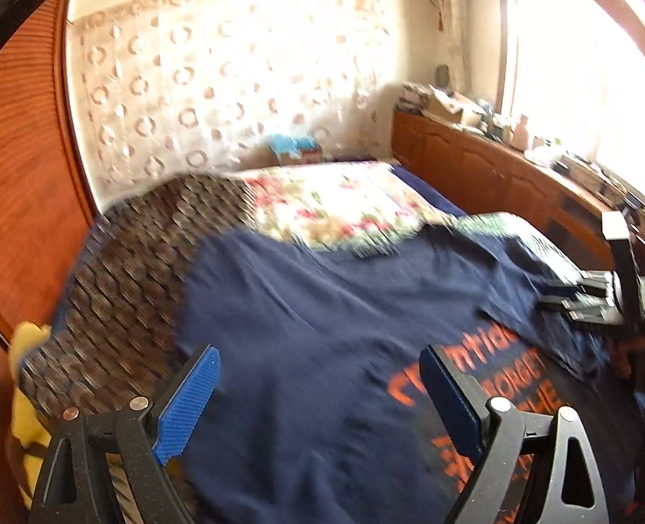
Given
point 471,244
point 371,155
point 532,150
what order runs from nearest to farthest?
point 471,244 → point 532,150 → point 371,155

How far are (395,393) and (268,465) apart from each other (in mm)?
106

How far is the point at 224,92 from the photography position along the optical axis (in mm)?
1433

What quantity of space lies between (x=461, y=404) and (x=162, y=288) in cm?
19.5

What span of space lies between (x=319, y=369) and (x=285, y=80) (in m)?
1.872

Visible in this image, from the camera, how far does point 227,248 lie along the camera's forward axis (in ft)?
0.568

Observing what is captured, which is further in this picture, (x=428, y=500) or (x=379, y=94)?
(x=379, y=94)

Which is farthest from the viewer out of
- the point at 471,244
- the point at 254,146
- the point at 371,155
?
the point at 371,155

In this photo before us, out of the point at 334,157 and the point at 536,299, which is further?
the point at 334,157

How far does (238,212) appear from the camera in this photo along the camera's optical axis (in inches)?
10.24

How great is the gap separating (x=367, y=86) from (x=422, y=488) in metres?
2.125

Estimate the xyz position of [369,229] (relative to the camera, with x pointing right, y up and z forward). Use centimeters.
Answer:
(14.3, 9.8, 82.3)

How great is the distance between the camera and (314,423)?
14.6cm

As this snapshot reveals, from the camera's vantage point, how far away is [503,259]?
311 mm

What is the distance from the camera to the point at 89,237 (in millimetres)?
215

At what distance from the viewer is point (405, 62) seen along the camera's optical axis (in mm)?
1630

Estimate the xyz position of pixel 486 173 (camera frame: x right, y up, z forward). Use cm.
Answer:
(91.9, 50.9, 128.3)

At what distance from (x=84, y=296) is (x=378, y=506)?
0.843ft

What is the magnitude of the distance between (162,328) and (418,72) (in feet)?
7.776

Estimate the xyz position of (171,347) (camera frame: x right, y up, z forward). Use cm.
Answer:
(-9.2, -5.1, 14.3)

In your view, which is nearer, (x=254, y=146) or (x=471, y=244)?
(x=471, y=244)

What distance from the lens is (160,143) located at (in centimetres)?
146.9

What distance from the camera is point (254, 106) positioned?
5.136 feet
